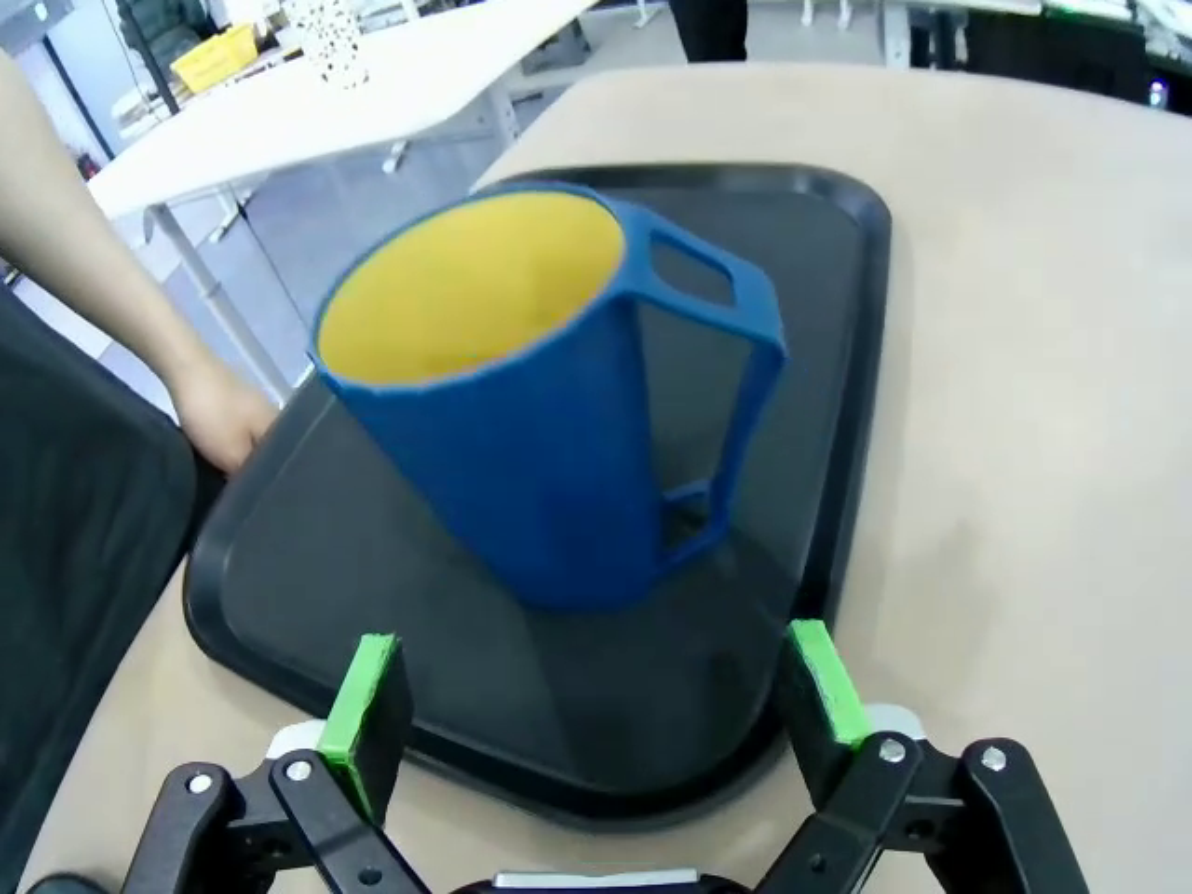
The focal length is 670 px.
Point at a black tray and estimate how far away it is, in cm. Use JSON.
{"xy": [842, 354], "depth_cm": 26.4}
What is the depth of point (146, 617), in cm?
29.2
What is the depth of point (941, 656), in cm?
18.2
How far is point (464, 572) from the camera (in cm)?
24.1
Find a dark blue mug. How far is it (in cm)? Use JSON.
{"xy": [557, 399], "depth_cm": 13.4}
